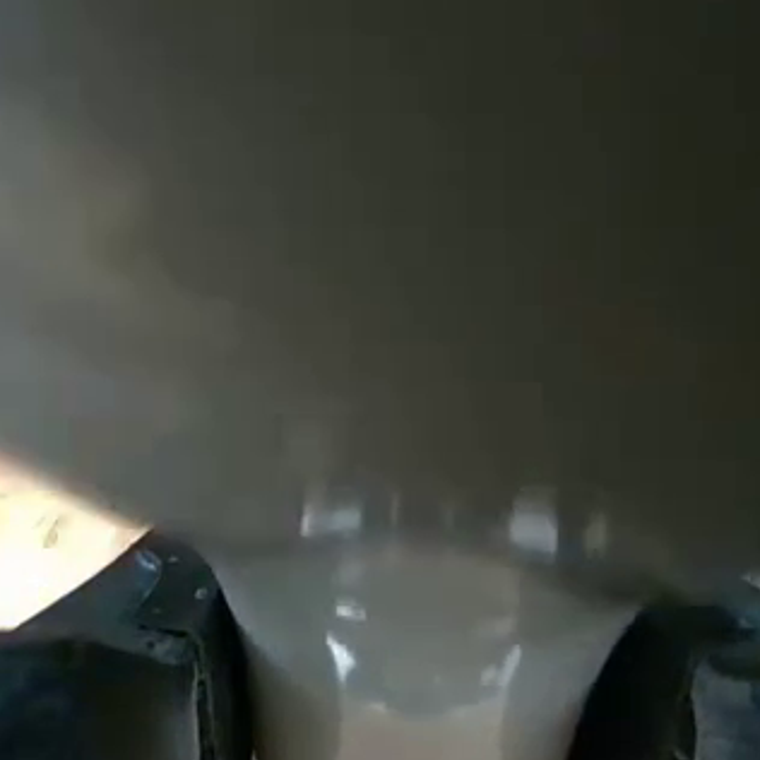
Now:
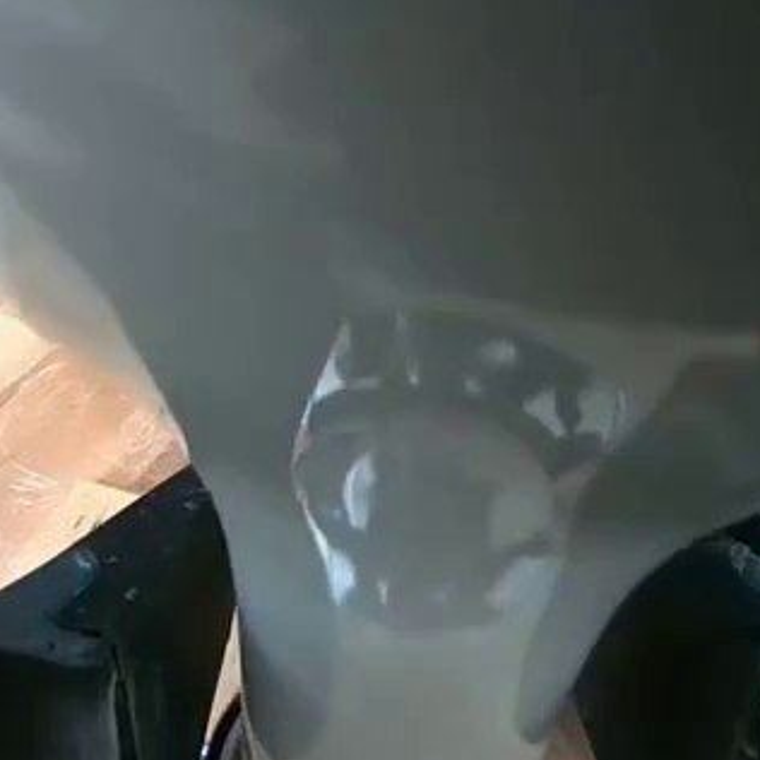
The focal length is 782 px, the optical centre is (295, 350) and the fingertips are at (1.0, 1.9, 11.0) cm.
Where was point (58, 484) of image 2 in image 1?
[23, 484]
